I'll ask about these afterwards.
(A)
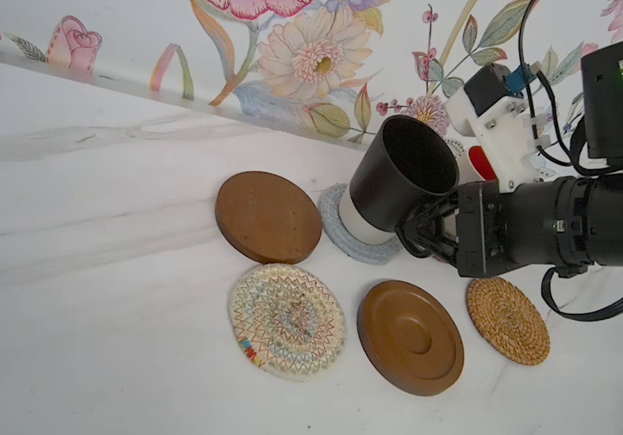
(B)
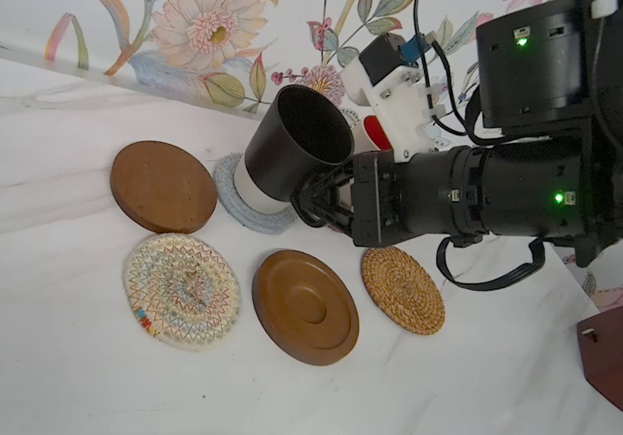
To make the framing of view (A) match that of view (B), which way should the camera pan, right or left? right
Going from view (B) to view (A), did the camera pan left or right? left
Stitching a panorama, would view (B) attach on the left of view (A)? no
